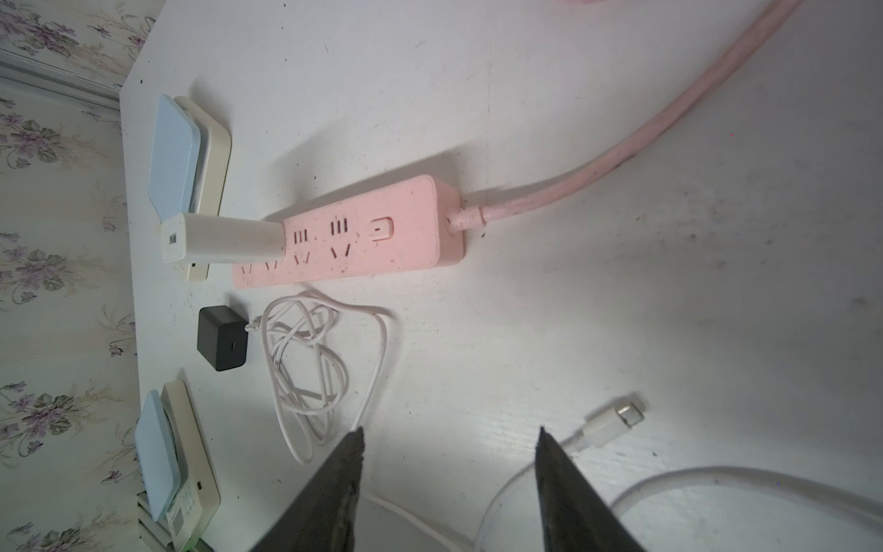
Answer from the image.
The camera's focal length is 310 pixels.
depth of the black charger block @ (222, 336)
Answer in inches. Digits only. 12.0
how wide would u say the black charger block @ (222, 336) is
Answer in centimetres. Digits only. 5.4
